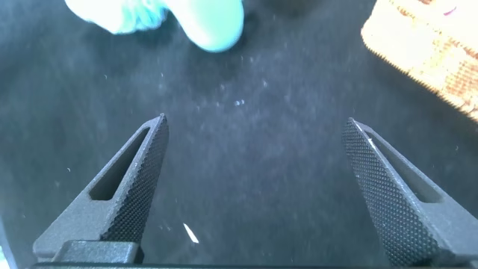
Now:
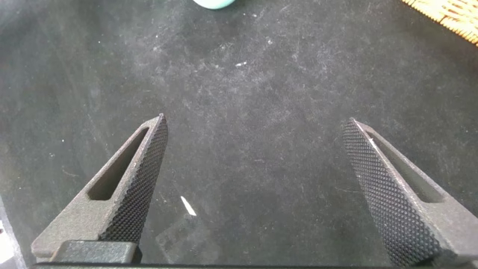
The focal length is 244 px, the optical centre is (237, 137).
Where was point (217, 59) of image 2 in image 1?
[218, 97]
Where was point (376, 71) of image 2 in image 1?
[357, 113]
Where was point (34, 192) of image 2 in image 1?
[37, 221]
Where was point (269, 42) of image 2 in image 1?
[265, 84]
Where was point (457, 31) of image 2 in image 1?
[421, 82]
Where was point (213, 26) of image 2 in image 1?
[214, 68]
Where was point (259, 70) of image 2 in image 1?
[256, 109]
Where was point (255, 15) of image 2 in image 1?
[251, 60]
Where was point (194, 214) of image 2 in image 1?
[197, 241]
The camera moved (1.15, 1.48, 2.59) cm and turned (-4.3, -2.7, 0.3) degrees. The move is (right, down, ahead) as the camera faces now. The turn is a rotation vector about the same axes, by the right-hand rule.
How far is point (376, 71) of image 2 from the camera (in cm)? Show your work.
In image 1: (357, 113)
Lens distortion: small
Corrected for the turn = (357, 113) rotated by (4.3, 2.7, -0.3) degrees = (373, 93)
Parallax in y = 93 - 71 = 22 px
Pixels from centre = 93 - 137 = -44 px
Depth = (focal length * move down - pixels from centre * move ahead) / parallax = (244 * 1.48 - (-44) * 2.59) / 22 = (361.12 - (-113.96)) / 22 = 475.08 / 22 = 21.6 cm
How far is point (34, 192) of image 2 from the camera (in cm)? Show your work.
In image 1: (37, 221)
Lens distortion: small
Corrected for the turn = (37, 221) rotated by (4.3, 2.7, -0.3) degrees = (60, 199)
Parallax in x = 60 - 34 = 26 px
Pixels from centre = 60 - 237 = -177 px
Depth = (focal length * move right - pixels from centre * move ahead) / parallax = (244 * 1.15 - (-177) * 2.59) / 26 = (280.6 - (-458.43)) / 26 = 739.03 / 26 = 28.4 cm
